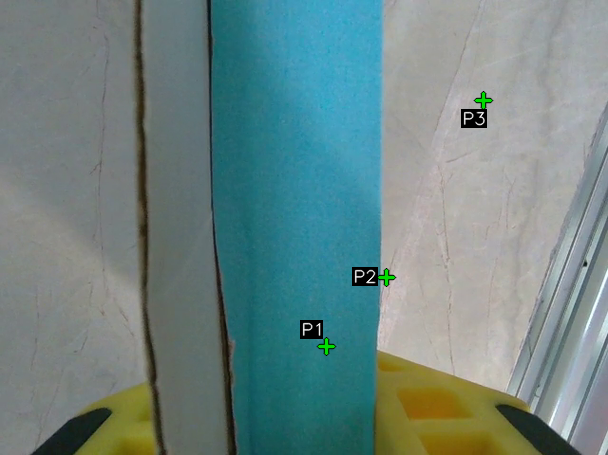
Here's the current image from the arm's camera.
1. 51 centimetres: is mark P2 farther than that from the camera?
No
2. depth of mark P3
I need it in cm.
Roughly 20.3 centimetres
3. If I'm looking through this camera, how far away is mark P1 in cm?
Roughly 5.9 centimetres
